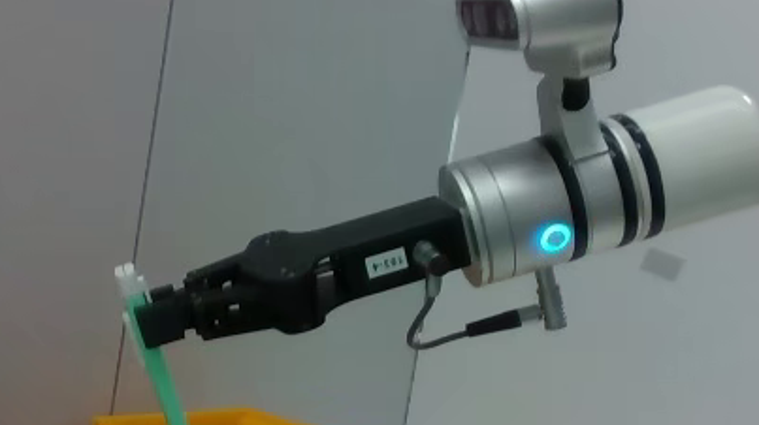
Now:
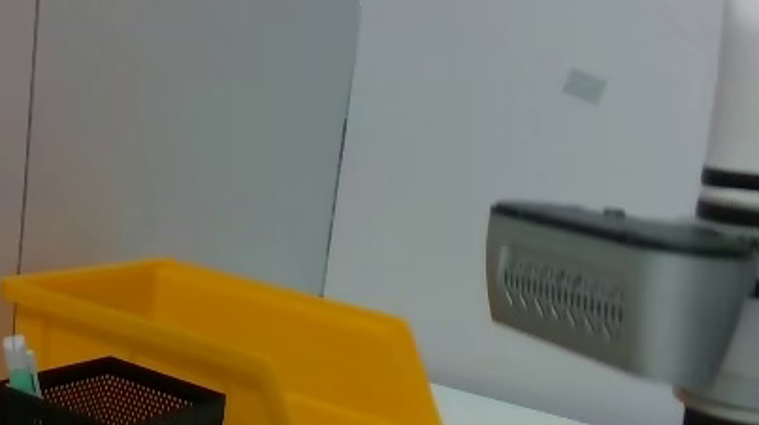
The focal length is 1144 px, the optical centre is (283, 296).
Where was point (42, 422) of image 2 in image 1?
out of view
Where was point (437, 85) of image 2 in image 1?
hidden
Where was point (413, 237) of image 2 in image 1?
[490, 403]
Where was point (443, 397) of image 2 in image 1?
out of view
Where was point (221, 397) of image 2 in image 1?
out of view
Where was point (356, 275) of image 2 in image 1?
out of view
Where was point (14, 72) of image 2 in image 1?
[121, 229]
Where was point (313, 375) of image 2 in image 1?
out of view
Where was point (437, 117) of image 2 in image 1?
[517, 287]
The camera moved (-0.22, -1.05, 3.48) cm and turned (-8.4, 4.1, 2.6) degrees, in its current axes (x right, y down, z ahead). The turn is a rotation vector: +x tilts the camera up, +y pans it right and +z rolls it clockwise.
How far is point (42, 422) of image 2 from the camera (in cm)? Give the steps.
Match in image 1: out of view, so can't triangulate
Depth ~ 47.1 cm
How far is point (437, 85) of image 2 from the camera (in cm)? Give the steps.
Match in image 1: hidden, so can't triangulate
Depth ~ 97.6 cm
